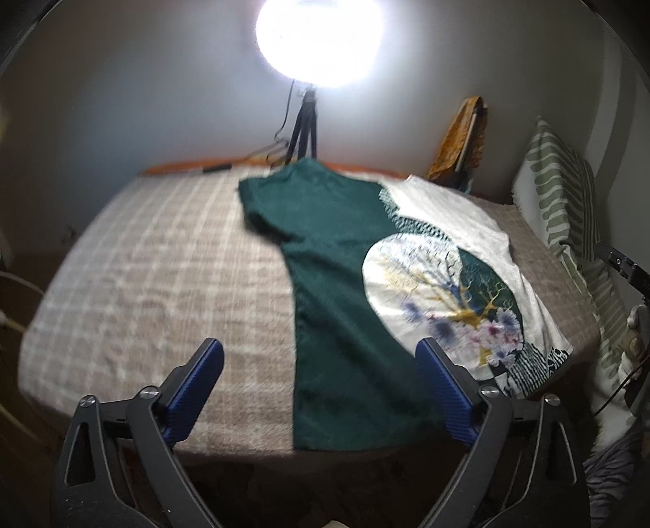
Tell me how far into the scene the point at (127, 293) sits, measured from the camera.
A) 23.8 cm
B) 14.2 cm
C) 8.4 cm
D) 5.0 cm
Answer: A)
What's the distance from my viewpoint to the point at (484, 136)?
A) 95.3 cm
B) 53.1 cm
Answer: B)
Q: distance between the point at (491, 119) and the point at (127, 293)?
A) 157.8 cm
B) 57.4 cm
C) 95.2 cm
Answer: C)
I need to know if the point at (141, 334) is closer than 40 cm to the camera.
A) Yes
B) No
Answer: A)
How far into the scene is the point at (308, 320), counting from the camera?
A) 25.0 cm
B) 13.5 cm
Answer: A)
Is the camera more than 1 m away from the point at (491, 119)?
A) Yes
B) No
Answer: B)
